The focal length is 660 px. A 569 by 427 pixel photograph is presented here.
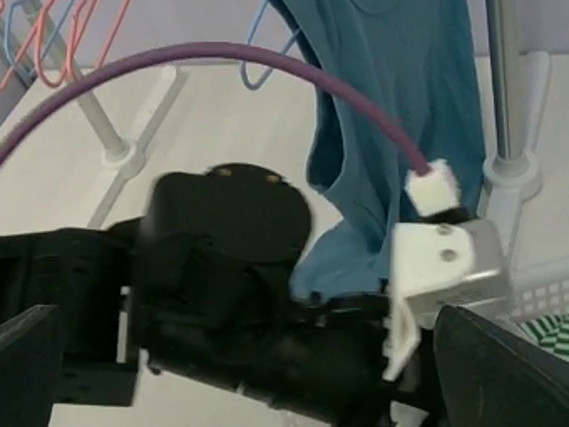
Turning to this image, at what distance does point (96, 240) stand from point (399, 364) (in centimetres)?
15.1

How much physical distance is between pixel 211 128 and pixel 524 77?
0.41 m

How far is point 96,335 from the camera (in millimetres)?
289

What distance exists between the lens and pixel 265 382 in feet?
0.99

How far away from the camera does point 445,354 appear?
143 millimetres

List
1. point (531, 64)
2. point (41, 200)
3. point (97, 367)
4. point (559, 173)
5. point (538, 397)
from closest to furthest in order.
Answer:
point (538, 397), point (97, 367), point (559, 173), point (531, 64), point (41, 200)

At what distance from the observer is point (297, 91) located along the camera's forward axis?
0.92 meters

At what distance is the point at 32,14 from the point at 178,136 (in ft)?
0.87

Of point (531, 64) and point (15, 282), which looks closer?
point (15, 282)

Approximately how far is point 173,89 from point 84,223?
0.876 ft

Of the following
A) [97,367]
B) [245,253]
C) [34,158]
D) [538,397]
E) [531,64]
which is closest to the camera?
[538,397]

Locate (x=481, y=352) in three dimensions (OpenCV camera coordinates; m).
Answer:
(0.036, 0.026, 0.121)

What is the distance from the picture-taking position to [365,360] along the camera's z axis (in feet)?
0.97

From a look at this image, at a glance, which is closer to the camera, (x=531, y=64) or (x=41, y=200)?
(x=531, y=64)

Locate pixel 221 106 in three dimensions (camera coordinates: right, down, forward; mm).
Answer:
(-91, -152, 940)

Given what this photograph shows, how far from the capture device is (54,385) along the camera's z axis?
0.14 m

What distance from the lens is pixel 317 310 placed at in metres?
0.30

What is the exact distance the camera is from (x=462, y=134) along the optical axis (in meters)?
0.72

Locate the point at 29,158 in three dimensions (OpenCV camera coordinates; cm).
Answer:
(-39.3, -8.5, 99.2)

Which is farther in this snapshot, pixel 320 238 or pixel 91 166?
pixel 91 166

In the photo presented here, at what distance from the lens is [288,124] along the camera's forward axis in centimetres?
87.5

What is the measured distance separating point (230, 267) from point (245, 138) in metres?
0.63

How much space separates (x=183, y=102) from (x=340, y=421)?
28.96 inches
